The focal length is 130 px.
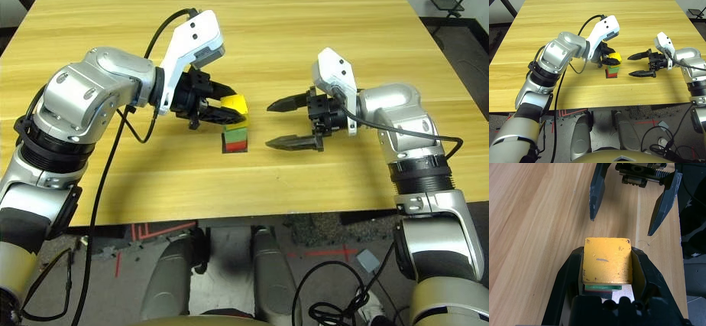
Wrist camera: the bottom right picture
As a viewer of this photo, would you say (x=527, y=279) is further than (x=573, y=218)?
No

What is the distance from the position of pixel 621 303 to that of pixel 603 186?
16.0 cm

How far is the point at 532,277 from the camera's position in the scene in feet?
0.703

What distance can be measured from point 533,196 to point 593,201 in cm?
17.6

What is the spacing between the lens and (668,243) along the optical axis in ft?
0.835

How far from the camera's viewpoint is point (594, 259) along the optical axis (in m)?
0.103

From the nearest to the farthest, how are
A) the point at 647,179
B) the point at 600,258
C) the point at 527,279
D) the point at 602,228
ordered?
the point at 600,258 → the point at 647,179 → the point at 527,279 → the point at 602,228

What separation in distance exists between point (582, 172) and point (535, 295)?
276 mm

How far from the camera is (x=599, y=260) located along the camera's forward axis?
102 mm

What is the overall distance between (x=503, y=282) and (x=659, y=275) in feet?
0.752

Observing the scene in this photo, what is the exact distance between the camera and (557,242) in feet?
0.789

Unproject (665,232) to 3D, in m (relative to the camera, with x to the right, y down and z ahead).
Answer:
(0.133, -0.025, 0.263)

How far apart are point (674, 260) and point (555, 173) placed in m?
0.310

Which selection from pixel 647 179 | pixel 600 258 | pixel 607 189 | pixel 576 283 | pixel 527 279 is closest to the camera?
pixel 576 283

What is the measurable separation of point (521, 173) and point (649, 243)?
0.319 m

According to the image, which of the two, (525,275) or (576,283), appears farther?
(525,275)

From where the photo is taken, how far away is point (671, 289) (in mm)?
221

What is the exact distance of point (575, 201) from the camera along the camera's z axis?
0.916ft

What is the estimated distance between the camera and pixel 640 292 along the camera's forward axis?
0.275ft

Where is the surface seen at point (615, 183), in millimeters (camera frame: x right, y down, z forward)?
(40, -143, 306)

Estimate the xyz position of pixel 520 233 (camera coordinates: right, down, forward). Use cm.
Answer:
(-14.0, -2.0, 24.2)

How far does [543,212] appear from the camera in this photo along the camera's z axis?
264 mm

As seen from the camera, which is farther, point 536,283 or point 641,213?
point 641,213
